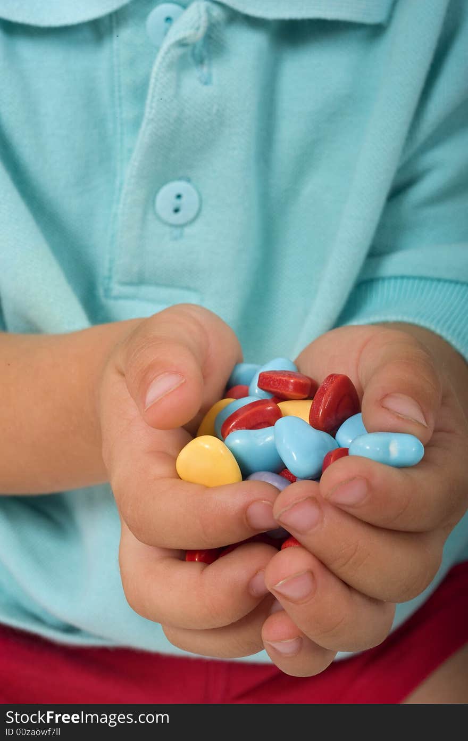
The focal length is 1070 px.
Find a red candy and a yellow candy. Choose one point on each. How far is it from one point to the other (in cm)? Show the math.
Red candy: at (333, 403), depth ≈ 23.3 cm
Yellow candy: at (207, 462), depth ≈ 22.0 cm
Gap across the image ≈ 3.0 cm
Depth gap = 23.3 − 22.0 = 1.3 cm
Distance = √(gap across the image² + depth gap²) = √(3.0² + 1.3²) = 3.3 cm
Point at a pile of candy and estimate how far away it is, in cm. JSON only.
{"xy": [282, 436], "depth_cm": 22.3}
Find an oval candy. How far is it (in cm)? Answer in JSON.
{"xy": [389, 448], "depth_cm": 21.0}
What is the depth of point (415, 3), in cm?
30.7
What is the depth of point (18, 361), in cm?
30.1
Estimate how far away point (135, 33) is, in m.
0.30
